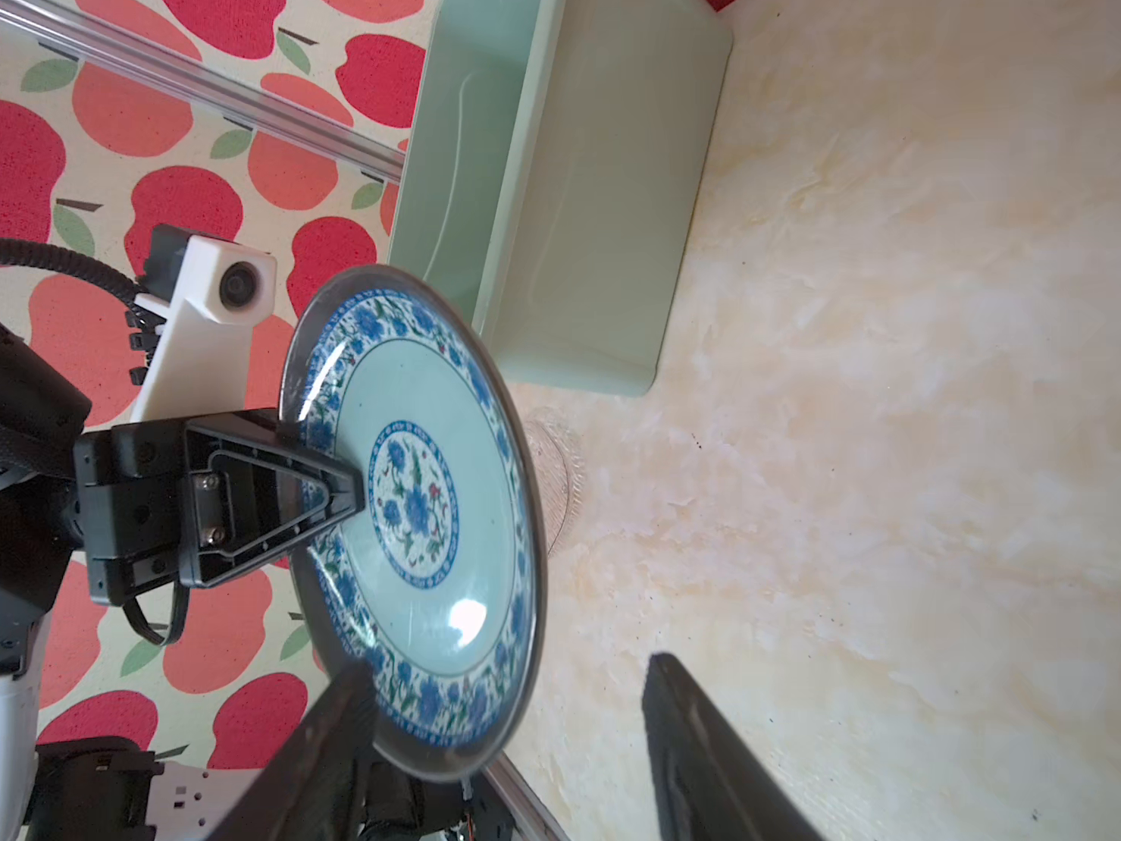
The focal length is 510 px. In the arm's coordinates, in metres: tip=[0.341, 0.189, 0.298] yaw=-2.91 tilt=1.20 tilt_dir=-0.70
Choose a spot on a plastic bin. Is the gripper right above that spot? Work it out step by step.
Plastic bin: pixel (577, 51)
Where the gripper would land: (1009, 632)
Error right in the picture ~ -0.081 m
Error up in the picture ~ 0.333 m
Picture right, in the arm's axes = (cos(yaw), sin(yaw)) = (cos(-2.91), sin(-2.91)) = (-0.973, -0.230)
Picture up, in the arm's axes = (-sin(yaw), cos(yaw)) = (0.230, -0.973)
Move = error right * picture right + error up * picture up = -0.081 * (-0.973, -0.230) + 0.333 * (0.230, -0.973) = (0.155, -0.305) m
Target = tip + move = (0.341, 0.189) + (0.155, -0.305) = (0.496, -0.116) m
Distance to move = sqrt(0.155**2 + (-0.305)**2) = 0.342 m
Lined up (within 0.02 m)? 0.342 >= 0.02, so no
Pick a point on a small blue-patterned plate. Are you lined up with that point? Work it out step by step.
Small blue-patterned plate: pixel (421, 582)
Where the gripper would land: (1009, 632)
Error right in the picture ~ -0.083 m
Error up in the picture ~ 0.020 m
Picture right, in the arm's axes = (cos(yaw), sin(yaw)) = (cos(-2.91), sin(-2.91)) = (-0.973, -0.230)
Picture up, in the arm's axes = (-sin(yaw), cos(yaw)) = (0.230, -0.973)
Move = error right * picture right + error up * picture up = -0.083 * (-0.973, -0.230) + 0.020 * (0.230, -0.973) = (0.085, 0.000) m
Target = tip + move = (0.341, 0.189) + (0.085, 0.000) = (0.426, 0.189) m
Distance to move = sqrt(0.085**2 + 0.000**2) = 0.085 m
Lined up (within 0.02 m)? 0.085 >= 0.02, so no
